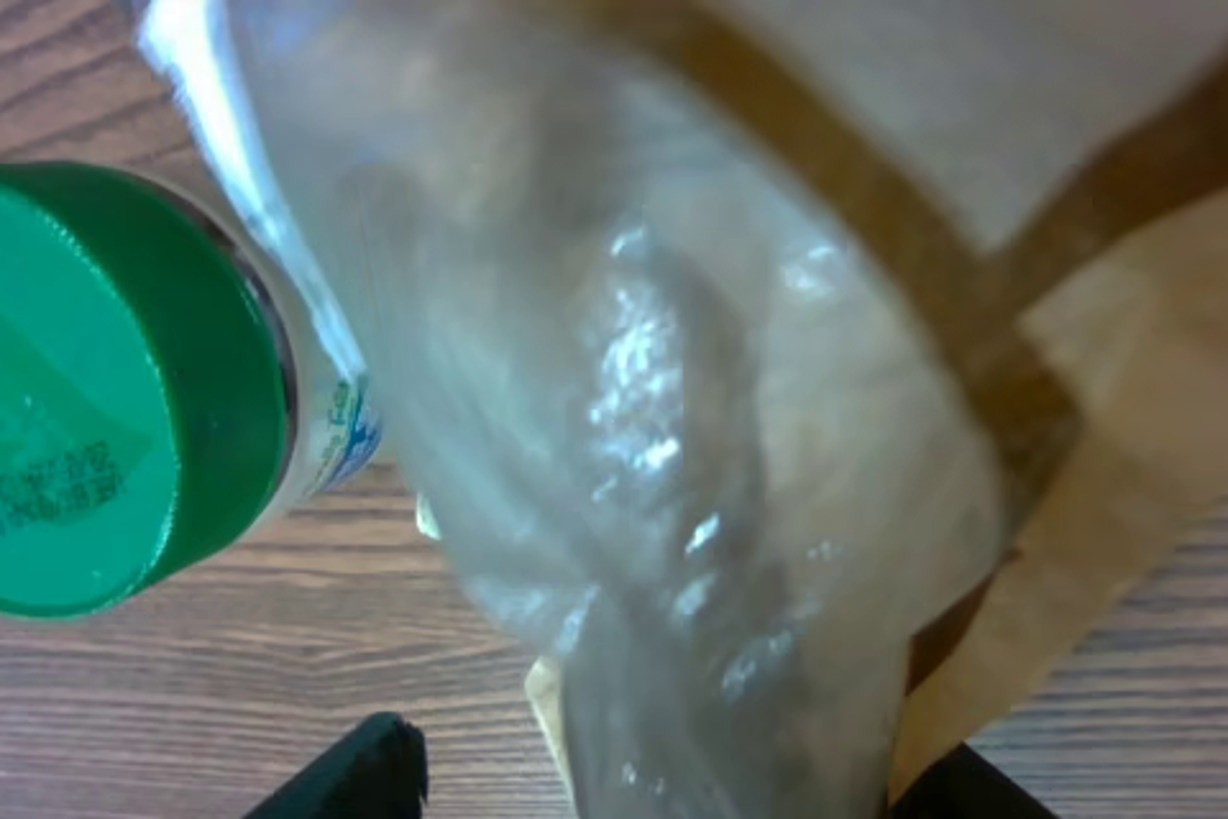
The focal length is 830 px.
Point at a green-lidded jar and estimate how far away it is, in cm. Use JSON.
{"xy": [55, 385], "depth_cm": 11.2}
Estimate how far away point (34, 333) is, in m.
0.110
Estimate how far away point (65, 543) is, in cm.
12.0
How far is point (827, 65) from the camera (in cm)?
15.4
